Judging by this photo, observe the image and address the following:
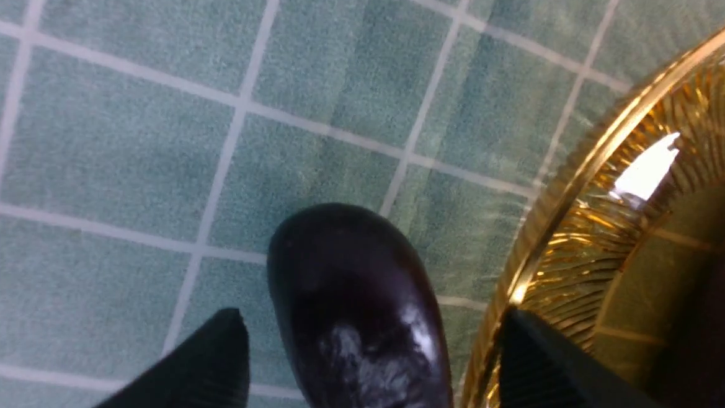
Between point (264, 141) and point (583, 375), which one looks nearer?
point (583, 375)

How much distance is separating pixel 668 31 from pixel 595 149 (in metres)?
0.069

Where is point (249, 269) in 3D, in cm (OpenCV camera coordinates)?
(-3.1, 1.8, 15.4)

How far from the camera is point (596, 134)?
13.9 cm

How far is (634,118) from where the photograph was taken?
0.135 metres

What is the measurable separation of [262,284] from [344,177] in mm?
38

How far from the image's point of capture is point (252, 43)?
0.138 meters

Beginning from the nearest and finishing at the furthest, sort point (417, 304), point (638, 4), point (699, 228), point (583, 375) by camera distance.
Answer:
point (583, 375) < point (417, 304) < point (638, 4) < point (699, 228)

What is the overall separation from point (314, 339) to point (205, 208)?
0.152 ft

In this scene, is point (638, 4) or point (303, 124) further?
point (638, 4)

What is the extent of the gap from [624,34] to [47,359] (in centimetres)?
18.6

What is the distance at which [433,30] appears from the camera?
152mm

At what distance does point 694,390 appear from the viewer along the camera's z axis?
0.630 ft

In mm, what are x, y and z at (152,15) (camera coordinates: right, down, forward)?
(-48, -43, 130)

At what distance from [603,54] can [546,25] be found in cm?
2.3

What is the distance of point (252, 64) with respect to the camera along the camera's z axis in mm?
139

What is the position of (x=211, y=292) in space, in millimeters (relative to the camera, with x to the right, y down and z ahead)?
(-41, 24, 152)

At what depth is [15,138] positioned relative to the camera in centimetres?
12.7

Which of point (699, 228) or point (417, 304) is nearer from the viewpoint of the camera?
point (417, 304)

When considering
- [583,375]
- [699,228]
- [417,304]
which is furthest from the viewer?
[699,228]

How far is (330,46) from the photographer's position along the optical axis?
144 mm

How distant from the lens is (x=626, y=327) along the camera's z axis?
20.3cm

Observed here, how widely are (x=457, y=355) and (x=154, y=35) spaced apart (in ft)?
0.434
